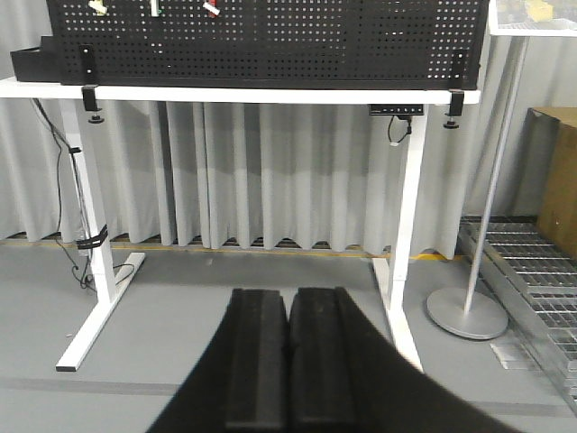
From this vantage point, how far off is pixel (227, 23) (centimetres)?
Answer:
102.1
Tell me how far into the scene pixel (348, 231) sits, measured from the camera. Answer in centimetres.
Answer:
202.2
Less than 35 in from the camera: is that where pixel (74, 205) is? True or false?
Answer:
False.
